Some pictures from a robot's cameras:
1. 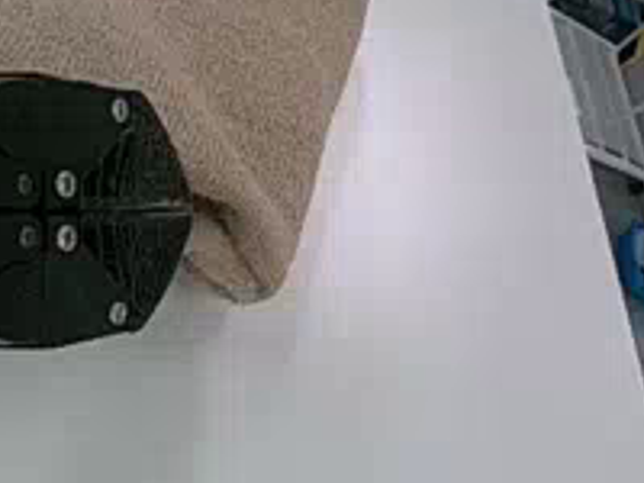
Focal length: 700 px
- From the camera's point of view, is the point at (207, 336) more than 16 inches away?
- No
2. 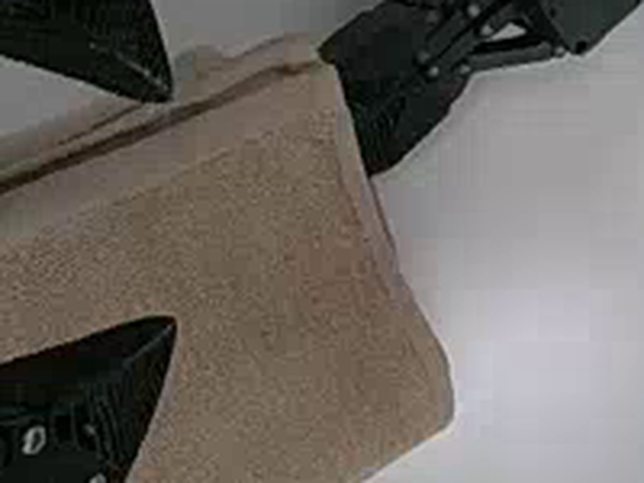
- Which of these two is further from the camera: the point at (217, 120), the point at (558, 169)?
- The point at (558, 169), it's more distant.
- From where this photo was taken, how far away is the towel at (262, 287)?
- 11.2 inches or so.
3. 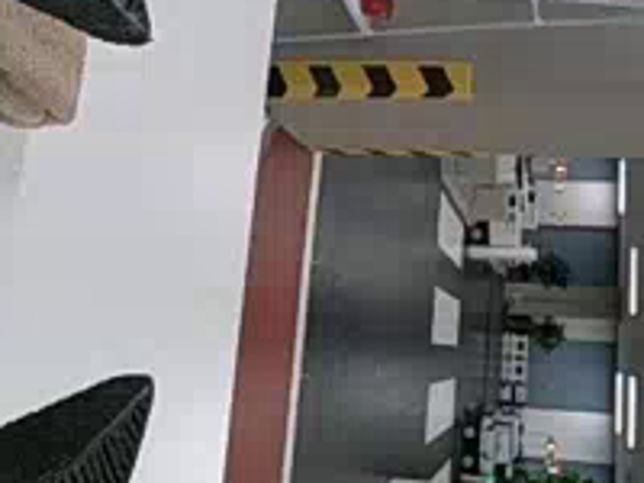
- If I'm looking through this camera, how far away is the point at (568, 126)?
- I'd say 95.2 inches.
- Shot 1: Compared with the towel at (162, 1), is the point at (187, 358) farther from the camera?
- No
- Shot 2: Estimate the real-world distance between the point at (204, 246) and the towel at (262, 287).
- 1.2 inches
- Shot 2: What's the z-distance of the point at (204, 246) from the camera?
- I'd say 10.7 inches.
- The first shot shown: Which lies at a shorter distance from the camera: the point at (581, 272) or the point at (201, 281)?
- The nearer one is the point at (201, 281).
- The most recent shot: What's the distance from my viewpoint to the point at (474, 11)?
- Depth: 86.2 inches.
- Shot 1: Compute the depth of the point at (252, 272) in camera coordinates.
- It's roughly 10.3 inches from the lens.
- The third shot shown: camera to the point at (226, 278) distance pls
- Roughly 23.2 inches from the viewpoint.
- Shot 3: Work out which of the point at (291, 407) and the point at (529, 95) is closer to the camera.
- That would be the point at (529, 95).
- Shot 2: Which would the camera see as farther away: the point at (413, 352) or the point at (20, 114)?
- The point at (413, 352) is further away.
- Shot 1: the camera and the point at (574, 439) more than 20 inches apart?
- No
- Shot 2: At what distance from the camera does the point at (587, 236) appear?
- 16.2 inches.
